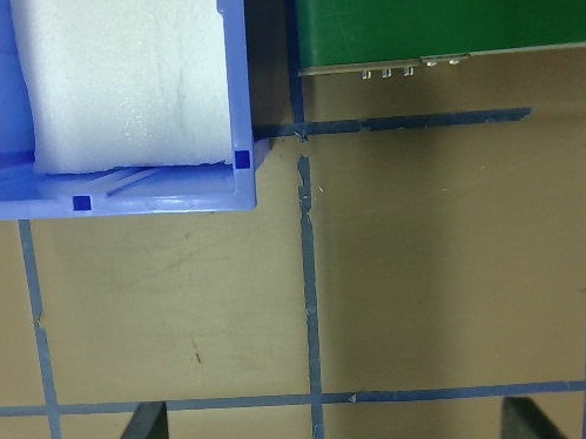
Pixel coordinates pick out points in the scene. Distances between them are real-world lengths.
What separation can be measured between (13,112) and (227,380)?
28.2cm

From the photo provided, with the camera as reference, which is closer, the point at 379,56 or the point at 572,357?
the point at 379,56

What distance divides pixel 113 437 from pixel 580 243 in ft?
1.464

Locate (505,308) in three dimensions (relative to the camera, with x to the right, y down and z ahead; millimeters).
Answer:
(182, 76, 469)

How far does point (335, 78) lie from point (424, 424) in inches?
12.38

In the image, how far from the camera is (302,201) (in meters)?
0.454

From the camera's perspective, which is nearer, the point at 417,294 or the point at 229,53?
the point at 229,53

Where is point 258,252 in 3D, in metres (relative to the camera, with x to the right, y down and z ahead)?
(-0.029, 0.028, 0.463)

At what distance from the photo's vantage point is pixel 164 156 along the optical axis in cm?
41.5

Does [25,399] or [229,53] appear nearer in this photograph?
[229,53]

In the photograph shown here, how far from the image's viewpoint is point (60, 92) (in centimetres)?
40.6

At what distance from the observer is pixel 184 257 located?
46.6 centimetres

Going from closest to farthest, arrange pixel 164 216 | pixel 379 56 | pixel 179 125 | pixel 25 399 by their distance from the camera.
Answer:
1. pixel 379 56
2. pixel 179 125
3. pixel 164 216
4. pixel 25 399

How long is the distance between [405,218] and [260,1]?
0.687 ft

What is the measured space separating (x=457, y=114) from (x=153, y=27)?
0.799 feet

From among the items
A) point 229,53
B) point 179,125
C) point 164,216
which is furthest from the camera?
point 164,216

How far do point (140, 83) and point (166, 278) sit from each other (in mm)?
166

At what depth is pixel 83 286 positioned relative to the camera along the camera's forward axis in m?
0.472

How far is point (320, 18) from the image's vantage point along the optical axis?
0.355 metres

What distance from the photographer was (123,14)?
15.55 inches

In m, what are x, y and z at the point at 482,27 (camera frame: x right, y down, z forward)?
(0.123, -0.125, 0.355)

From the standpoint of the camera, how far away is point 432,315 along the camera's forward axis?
0.471 m

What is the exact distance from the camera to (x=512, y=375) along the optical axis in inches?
18.91
